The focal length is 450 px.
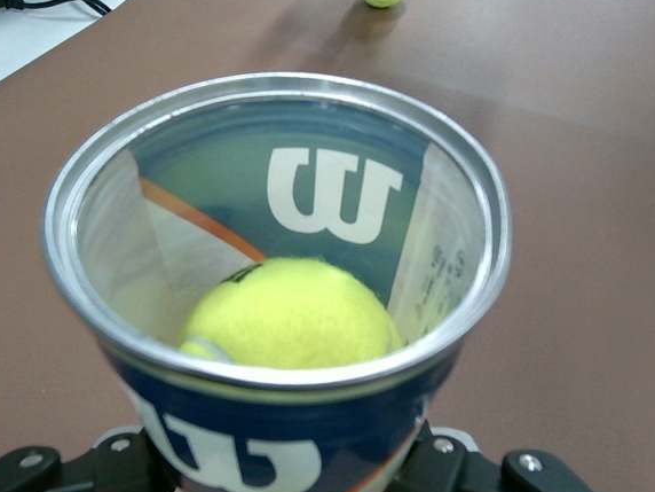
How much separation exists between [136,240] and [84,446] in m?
0.180

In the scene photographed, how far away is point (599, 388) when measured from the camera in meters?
0.264

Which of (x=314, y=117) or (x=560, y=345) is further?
(x=560, y=345)

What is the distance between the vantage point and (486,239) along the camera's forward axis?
0.299 feet

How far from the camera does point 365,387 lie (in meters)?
0.068

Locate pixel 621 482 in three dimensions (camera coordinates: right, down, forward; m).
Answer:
(0.155, 0.125, 0.234)

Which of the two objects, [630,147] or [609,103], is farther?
[609,103]

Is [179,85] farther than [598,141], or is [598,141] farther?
[179,85]

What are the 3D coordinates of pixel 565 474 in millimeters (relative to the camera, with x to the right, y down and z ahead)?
(54, 52, 101)

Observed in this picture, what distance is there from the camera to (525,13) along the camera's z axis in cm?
55.4

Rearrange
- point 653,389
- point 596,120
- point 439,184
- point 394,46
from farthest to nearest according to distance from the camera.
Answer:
1. point 394,46
2. point 596,120
3. point 653,389
4. point 439,184

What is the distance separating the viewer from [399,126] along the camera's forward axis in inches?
4.63

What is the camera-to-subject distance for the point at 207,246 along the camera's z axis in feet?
0.455

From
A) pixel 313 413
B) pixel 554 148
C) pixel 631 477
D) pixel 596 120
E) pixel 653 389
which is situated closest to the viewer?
pixel 313 413

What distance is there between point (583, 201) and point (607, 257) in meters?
0.056

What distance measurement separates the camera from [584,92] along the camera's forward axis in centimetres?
45.2

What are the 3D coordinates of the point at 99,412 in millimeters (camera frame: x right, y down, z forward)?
(-129, 94, 247)

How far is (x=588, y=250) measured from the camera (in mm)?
328

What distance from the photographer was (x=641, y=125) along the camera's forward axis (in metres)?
0.421

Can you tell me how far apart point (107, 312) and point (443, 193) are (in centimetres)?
8.2

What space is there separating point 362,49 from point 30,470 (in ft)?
1.599

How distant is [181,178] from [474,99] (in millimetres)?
389

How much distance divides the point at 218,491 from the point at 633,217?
0.376 m
